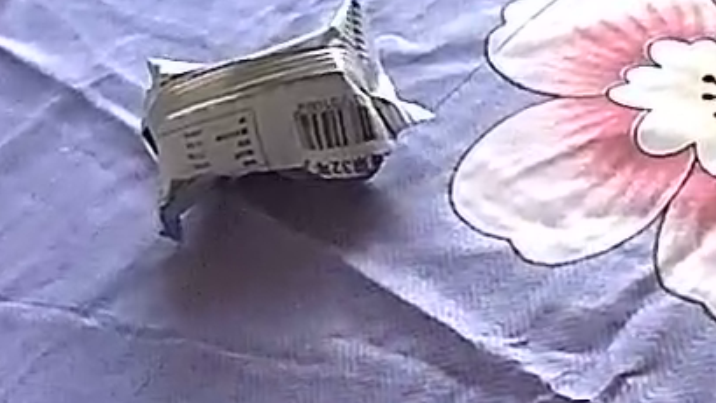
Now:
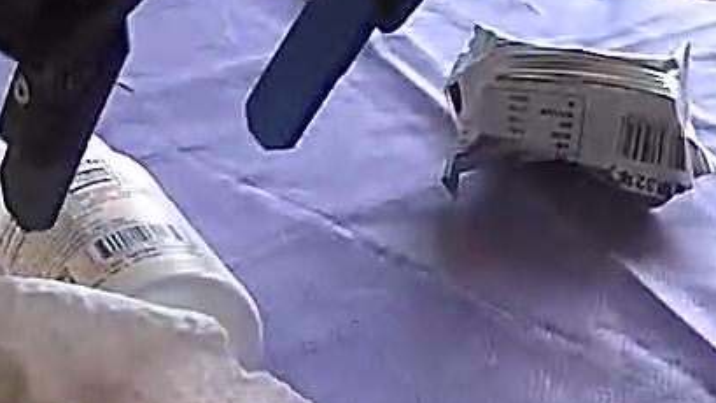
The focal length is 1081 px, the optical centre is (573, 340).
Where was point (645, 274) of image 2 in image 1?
[365, 261]
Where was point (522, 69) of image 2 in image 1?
[190, 102]
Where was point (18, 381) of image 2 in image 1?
out of view
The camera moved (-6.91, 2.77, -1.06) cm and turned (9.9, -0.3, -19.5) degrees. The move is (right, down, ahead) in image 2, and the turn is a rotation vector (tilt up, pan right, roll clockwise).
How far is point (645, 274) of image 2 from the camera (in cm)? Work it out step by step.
Same point in image 1: (365, 261)
Lens distortion: small
With the camera's turn undone = (365, 261) rotated by (-9.9, 0.3, 19.5) degrees = (378, 381)
Shift in x = 378 − 645 = -267 px
Pixels from centre = 378 − 573 = -195 px
Depth = (focal length × move right − pixels from centre × move ahead) ÷ shift = (1081 × (-6.91) − (-195) × (-1.06)) ÷ (-267) = (-7469.71 − 206.7) ÷ (-267) = -7676.41 ÷ (-267) = 28.8 cm
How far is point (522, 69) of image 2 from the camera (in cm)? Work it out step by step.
Same point in image 1: (190, 102)
Lens distortion: too large to triangulate
Estimated depth ≈ 29.3 cm
